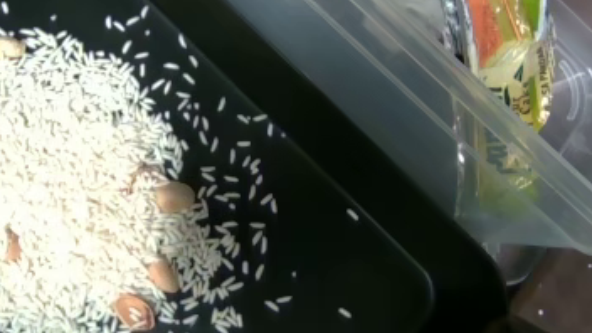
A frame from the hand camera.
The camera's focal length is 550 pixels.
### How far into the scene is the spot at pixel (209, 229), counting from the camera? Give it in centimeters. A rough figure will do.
~23 cm.

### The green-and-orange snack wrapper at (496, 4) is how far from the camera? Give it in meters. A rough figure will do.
~0.26 m.

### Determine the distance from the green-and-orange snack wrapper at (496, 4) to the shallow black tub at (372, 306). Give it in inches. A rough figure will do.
~6 in.

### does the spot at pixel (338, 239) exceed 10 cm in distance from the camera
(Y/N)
Y.

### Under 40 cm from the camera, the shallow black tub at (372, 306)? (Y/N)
Y.

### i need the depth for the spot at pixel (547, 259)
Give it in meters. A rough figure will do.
~0.28 m.

